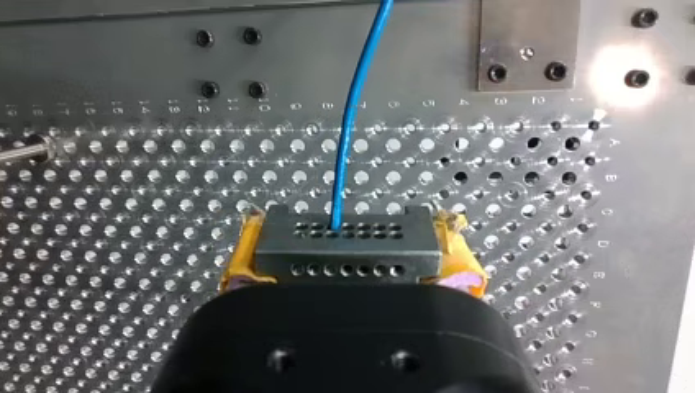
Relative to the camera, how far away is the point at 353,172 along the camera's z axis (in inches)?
12.21

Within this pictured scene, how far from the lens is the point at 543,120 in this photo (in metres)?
0.281

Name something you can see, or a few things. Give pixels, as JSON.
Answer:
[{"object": "blue cable", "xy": [348, 123]}, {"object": "connector", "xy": [343, 243]}]

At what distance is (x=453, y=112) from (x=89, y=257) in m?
0.276

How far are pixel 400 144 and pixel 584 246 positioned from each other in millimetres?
126

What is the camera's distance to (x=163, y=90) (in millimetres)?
315

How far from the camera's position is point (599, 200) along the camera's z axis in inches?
11.40

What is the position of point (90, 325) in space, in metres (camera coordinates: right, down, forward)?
(-0.196, 0.087, 0.377)

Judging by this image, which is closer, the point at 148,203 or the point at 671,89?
the point at 671,89

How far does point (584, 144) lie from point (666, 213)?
0.063m

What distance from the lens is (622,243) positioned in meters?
0.295

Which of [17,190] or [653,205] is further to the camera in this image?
[17,190]

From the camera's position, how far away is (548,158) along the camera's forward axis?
11.49 inches

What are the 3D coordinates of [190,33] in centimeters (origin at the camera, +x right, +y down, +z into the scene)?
(-9.6, -10.7, 30.1)

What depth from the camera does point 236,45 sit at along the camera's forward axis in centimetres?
29.8

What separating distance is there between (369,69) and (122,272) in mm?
229

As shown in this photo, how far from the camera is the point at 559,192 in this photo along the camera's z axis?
0.292 metres
